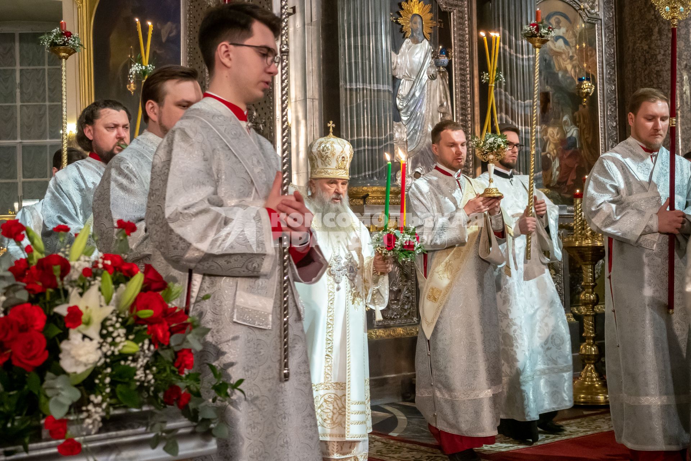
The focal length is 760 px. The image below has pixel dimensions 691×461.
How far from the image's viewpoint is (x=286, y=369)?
218cm

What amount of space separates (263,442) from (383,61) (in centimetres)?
588

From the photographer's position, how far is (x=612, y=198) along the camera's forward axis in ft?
14.3

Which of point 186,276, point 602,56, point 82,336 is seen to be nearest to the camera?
point 82,336

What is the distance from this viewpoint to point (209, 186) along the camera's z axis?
84.0 inches

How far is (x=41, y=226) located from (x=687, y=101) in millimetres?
7473

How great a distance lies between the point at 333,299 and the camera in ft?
14.6

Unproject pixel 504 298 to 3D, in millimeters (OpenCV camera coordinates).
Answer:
(1141, 491, 5453)

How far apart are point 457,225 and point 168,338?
127 inches

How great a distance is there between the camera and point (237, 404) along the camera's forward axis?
2.10m

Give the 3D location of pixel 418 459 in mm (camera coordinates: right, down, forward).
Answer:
(452, 1422, 4703)

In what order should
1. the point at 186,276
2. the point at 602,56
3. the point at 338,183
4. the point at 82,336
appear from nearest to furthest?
the point at 82,336 < the point at 186,276 < the point at 338,183 < the point at 602,56

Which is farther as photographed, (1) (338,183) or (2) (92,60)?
(2) (92,60)

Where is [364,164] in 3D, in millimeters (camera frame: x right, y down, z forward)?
(179, -636, 7332)

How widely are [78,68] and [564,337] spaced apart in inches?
217

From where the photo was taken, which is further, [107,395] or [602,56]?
[602,56]

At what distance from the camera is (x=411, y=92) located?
8023 millimetres

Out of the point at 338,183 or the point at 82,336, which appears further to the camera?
the point at 338,183

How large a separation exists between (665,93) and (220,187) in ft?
26.3

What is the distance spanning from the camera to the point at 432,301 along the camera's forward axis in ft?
16.0

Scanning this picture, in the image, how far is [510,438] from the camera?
17.6 ft

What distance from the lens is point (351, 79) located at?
23.9 feet

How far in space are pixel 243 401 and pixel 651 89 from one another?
3475 millimetres
